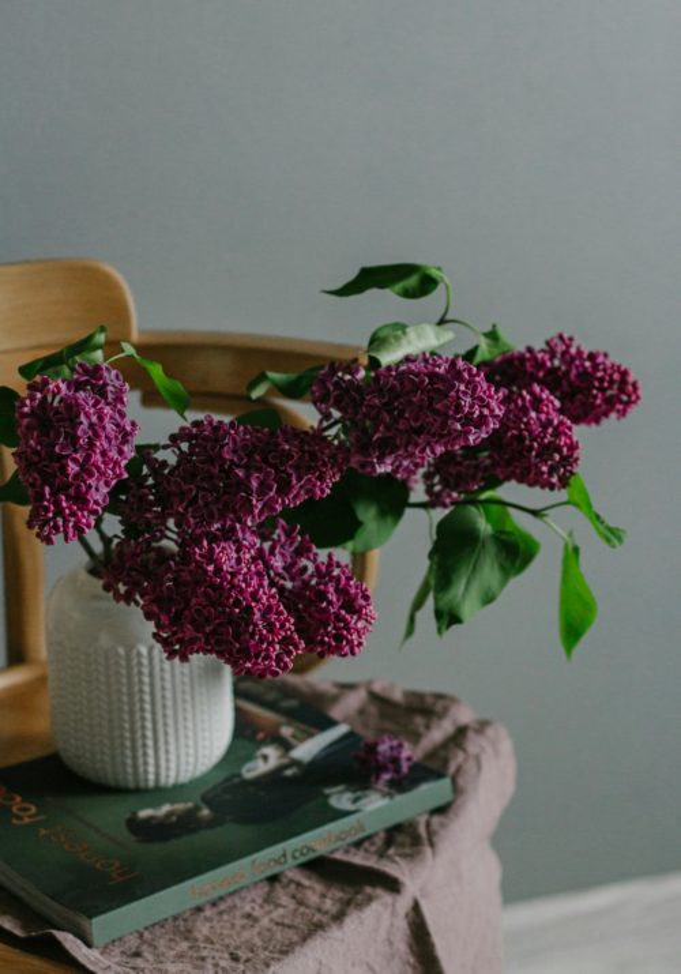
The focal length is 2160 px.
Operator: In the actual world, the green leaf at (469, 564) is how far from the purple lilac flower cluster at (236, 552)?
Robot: 199 mm
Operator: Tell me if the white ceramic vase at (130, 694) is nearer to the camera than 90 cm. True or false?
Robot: false
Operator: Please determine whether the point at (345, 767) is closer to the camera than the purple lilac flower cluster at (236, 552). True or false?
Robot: false
